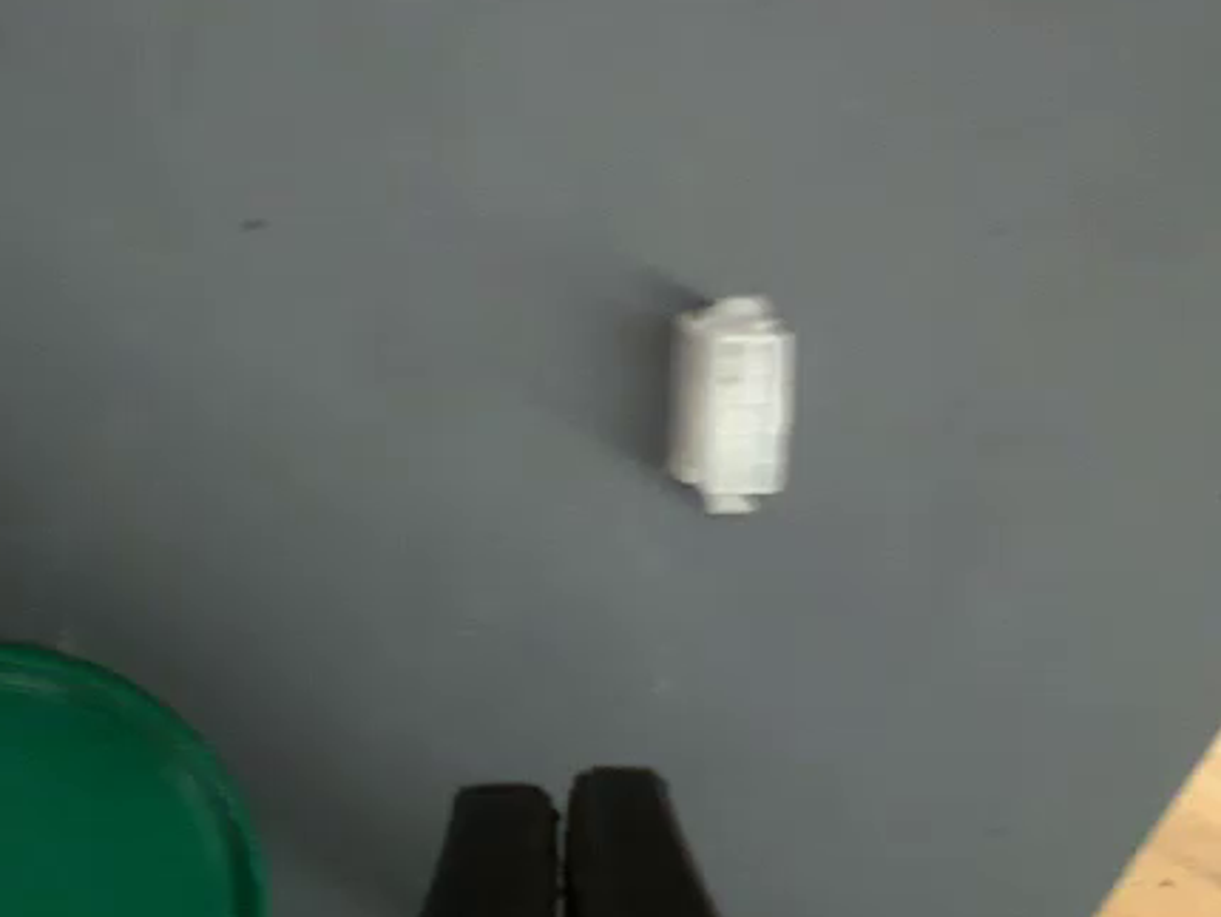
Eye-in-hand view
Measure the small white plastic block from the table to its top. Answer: 2.3 cm
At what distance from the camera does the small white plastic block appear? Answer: 24.5 cm
